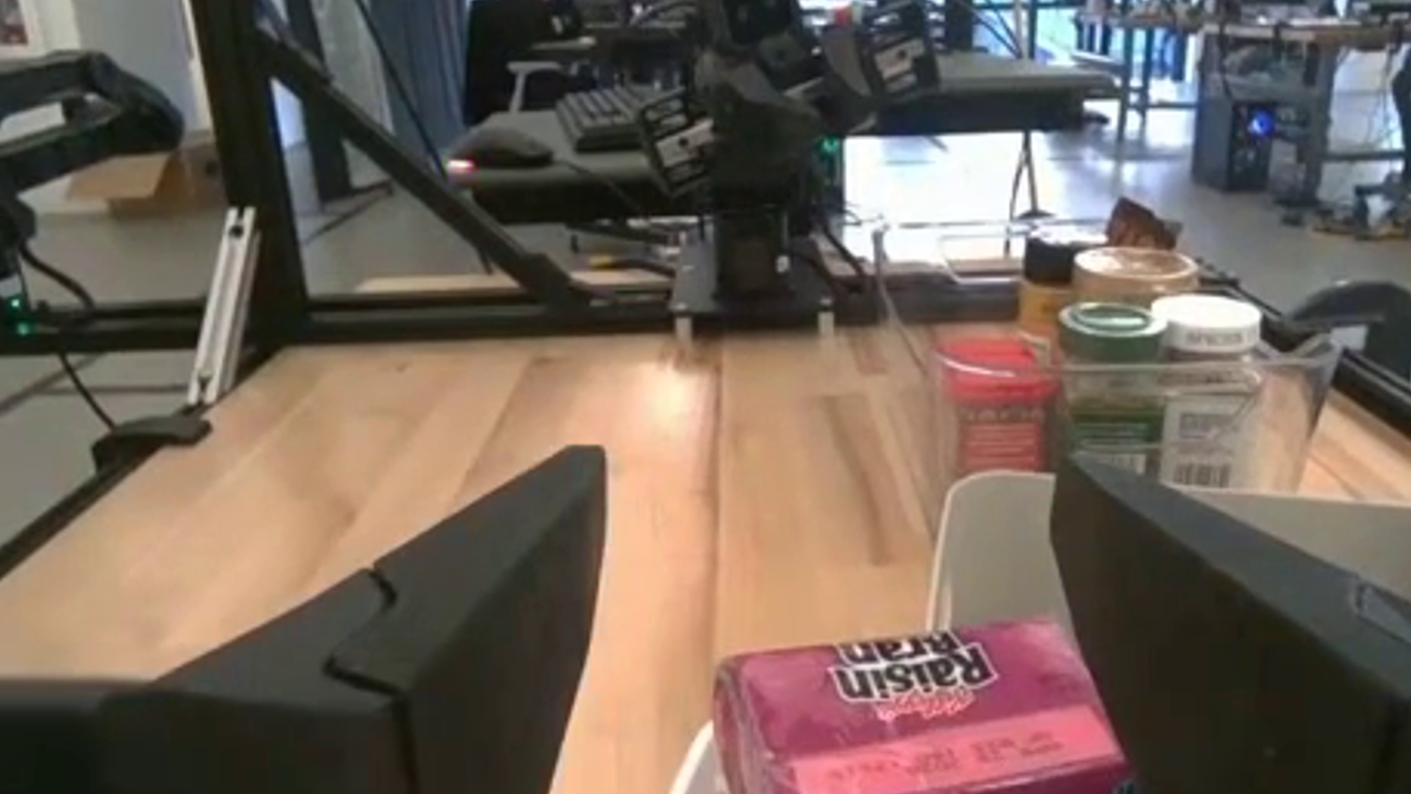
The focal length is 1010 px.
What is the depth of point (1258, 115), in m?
4.67
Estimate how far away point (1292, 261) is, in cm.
383.3
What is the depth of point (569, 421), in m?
0.61
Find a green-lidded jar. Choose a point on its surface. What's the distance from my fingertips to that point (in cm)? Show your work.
Where the fingertips would meet: pixel (852, 487), depth ~ 10.9 cm
Green-lidded jar: pixel (1109, 335), depth ~ 40.6 cm
Ahead = object depth - fingertip depth = 40.6 - 10.9 = 29.7 cm
Right of the fingertips ~ 13.3 cm
Down from the fingertips ~ -1.1 cm
Straight-line distance = sqrt(ahead**2 + right**2 + down**2) = sqrt(29.7**2 + 13.3**2 + (-1.1)**2) = 32.6 cm
